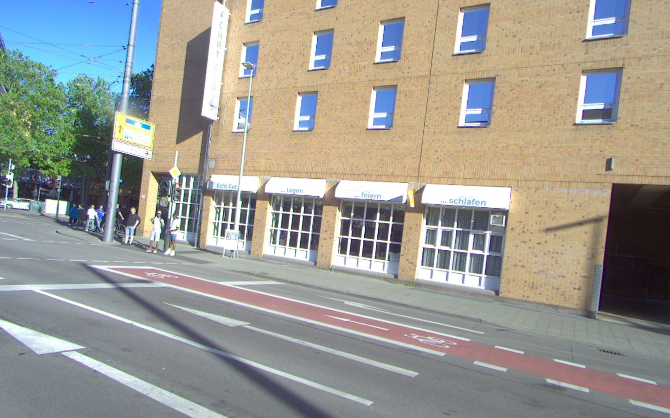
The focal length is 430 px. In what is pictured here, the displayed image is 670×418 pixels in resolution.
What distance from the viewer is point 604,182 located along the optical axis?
1465 centimetres

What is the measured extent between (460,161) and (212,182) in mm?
12541

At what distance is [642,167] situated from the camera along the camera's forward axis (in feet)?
46.7

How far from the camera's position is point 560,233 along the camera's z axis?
49.3ft

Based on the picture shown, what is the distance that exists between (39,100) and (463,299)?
60.0 metres

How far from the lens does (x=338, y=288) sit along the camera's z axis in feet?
45.6

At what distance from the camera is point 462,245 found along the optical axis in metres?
16.9

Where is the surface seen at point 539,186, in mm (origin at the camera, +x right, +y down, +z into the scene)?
(7093, -742, 15542)

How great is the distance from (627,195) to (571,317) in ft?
19.3

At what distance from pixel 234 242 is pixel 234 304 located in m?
11.1

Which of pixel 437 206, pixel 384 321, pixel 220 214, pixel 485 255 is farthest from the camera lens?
pixel 220 214

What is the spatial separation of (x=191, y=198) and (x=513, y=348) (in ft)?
65.3

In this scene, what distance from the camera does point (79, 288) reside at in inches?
318

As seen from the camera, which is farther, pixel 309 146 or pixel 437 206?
pixel 309 146

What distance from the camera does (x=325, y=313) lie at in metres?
9.40

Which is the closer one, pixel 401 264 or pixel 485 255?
pixel 485 255

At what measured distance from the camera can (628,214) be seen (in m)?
22.1

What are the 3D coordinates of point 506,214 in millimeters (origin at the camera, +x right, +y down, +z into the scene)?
(6241, 217, 16188)

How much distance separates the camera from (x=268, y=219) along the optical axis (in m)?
21.2

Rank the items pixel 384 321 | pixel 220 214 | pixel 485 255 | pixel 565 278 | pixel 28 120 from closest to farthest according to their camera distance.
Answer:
1. pixel 384 321
2. pixel 565 278
3. pixel 485 255
4. pixel 220 214
5. pixel 28 120

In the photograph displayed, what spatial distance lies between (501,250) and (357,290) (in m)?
5.75

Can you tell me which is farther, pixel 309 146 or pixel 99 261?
pixel 309 146

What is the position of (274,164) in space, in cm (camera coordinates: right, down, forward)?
(-295, -205, 2115)
